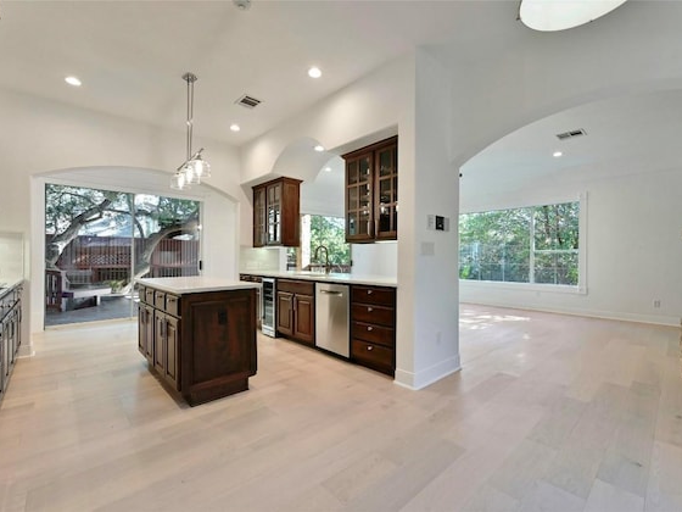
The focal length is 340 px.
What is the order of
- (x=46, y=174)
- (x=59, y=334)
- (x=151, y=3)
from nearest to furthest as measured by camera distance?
(x=151, y=3), (x=46, y=174), (x=59, y=334)

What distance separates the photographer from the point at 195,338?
258 cm

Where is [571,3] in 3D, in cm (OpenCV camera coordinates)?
(132, -145, 190)

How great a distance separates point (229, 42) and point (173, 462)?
3197mm

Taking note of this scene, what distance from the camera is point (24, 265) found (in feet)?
12.6

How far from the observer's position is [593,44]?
8.23ft

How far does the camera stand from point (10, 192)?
383 centimetres

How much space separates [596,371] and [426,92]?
125 inches

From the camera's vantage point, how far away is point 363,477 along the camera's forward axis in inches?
68.5

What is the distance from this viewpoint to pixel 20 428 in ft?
7.33

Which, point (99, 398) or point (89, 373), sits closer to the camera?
point (99, 398)

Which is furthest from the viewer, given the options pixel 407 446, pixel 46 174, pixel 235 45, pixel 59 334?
pixel 59 334

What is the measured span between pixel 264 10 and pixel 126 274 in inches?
205

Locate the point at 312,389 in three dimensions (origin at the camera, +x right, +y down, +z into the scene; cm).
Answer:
(-24, 115, 288)

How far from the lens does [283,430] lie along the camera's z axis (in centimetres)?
221

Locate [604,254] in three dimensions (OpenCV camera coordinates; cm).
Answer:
(478, -3, 599)

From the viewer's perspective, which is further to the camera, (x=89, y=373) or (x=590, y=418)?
(x=89, y=373)

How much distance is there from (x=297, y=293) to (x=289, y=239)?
1.15 meters

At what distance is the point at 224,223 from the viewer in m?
6.99

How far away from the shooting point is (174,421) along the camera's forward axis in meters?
2.34

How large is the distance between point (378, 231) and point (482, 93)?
1641 millimetres

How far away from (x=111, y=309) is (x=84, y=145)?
9.73ft
